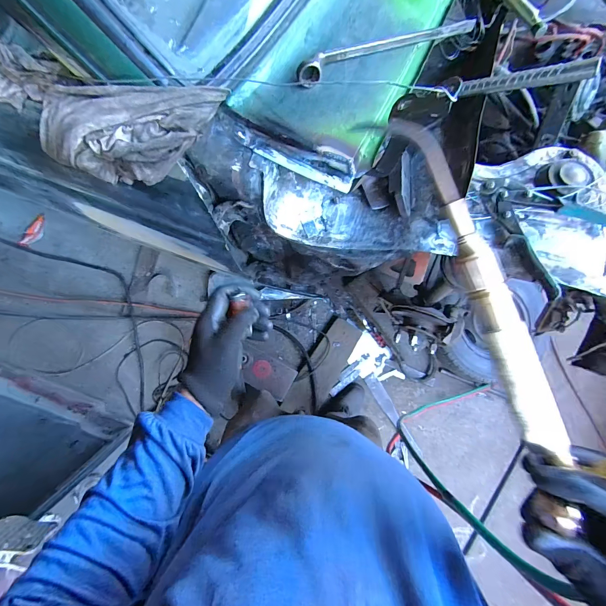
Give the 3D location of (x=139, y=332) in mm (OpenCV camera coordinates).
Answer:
(-713, 127, 1366)

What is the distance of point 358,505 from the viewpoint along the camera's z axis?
0.29 meters

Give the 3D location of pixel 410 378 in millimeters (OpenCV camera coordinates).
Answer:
(511, 362, 1497)

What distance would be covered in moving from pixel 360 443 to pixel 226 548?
8.42 inches

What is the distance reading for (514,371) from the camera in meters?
0.23

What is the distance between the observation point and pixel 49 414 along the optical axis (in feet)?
3.85

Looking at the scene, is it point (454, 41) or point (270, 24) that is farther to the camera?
point (454, 41)

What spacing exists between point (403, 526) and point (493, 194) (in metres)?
0.46

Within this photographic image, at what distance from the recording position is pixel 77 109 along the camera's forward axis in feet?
1.12

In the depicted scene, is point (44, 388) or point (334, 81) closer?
point (334, 81)

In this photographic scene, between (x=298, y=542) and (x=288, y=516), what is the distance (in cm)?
3.6

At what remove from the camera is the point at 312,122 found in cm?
39.4

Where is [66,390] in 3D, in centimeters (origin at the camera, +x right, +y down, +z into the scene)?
(-94.5, 34.9, 125.5)

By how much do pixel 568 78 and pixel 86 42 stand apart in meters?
0.56

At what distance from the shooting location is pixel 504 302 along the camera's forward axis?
0.746 ft

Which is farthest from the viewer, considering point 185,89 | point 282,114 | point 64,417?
point 64,417

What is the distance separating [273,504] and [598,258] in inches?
21.52

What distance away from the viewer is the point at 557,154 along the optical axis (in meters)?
0.49

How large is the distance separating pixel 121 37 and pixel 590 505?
56.3 centimetres

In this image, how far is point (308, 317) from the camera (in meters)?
1.45

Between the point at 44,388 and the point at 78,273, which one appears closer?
the point at 44,388

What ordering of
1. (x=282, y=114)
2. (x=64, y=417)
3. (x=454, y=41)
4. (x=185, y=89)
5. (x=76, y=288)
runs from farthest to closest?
(x=76, y=288)
(x=64, y=417)
(x=454, y=41)
(x=282, y=114)
(x=185, y=89)

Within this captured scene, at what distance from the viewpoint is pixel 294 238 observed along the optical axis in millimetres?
531
